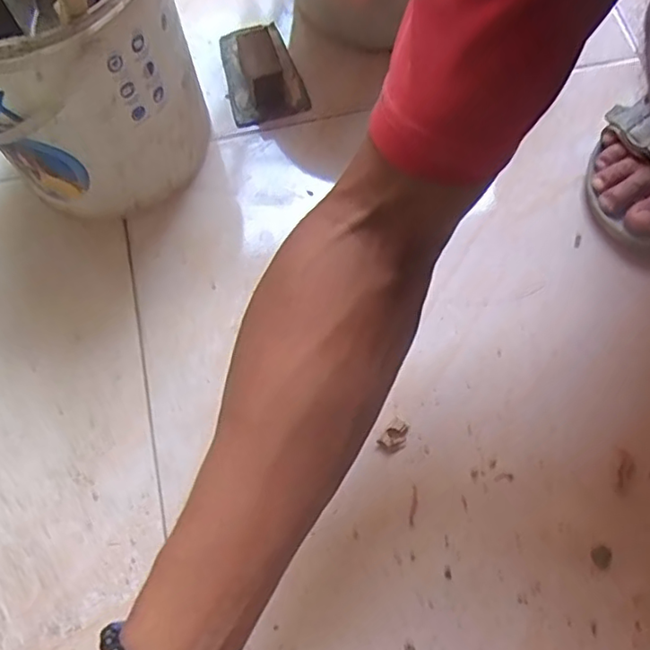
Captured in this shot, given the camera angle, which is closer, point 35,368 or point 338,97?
point 35,368

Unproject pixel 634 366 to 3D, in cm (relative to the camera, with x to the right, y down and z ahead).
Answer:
(24.4, 3.3, 46.9)

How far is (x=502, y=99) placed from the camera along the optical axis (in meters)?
0.26

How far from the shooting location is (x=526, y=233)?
50.0 centimetres

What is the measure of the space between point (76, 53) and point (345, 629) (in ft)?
1.34

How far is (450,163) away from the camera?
10.97 inches

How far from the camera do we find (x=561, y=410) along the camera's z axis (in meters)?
0.46

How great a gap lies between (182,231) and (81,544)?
0.26 m

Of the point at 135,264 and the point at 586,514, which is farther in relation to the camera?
the point at 135,264

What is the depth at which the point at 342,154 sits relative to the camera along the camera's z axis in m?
0.54

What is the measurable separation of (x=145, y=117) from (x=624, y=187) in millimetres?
385

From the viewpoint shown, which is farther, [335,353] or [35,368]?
[35,368]

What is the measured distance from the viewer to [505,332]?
47.8 cm

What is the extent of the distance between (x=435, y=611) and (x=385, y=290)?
24.5 cm

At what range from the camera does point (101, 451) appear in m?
0.45

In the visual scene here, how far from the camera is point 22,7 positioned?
473mm

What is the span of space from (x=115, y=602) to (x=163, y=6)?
0.41m

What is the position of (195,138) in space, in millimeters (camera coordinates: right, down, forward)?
(-108, -155, 498)

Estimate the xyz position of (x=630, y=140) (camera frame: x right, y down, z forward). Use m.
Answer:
(0.251, -0.151, 0.496)

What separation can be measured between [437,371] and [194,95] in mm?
292

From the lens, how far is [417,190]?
0.942 feet

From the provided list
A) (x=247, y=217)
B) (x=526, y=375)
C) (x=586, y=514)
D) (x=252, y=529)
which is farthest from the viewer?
(x=247, y=217)

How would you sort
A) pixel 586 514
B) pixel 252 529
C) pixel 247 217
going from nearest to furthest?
pixel 252 529, pixel 586 514, pixel 247 217
